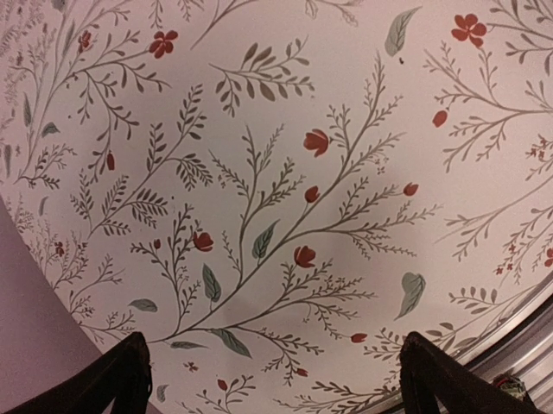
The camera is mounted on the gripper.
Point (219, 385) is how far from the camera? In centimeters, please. 18.0 cm.
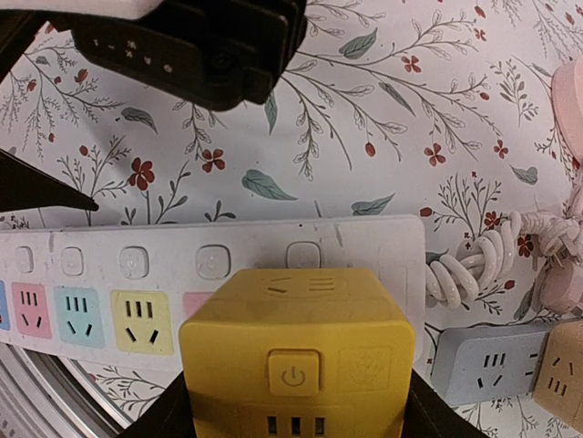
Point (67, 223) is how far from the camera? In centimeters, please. 16.9 cm.
